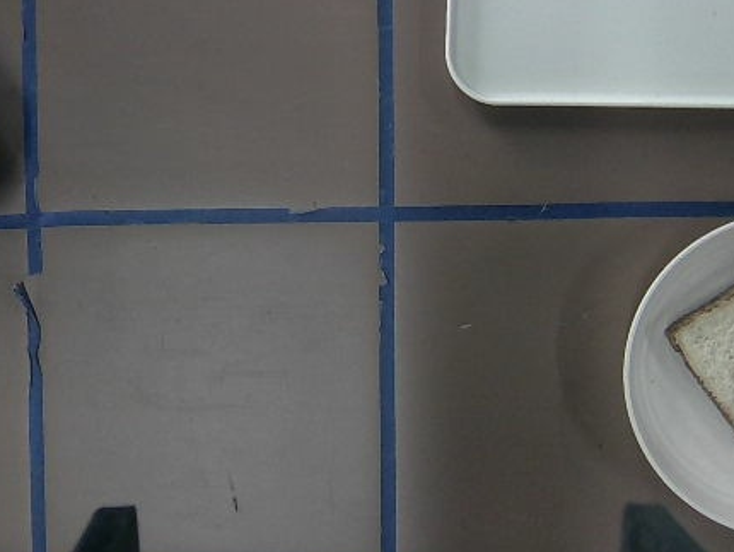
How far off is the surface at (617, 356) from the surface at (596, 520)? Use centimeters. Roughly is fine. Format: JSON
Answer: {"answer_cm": 11}
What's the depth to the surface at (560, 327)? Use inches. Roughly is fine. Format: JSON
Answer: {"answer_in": 21}
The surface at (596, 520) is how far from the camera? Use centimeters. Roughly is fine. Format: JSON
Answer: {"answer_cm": 53}
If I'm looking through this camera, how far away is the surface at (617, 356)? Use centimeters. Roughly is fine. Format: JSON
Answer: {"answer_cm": 52}
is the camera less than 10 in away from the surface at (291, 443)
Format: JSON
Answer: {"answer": false}
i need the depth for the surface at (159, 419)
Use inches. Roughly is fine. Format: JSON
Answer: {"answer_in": 21}
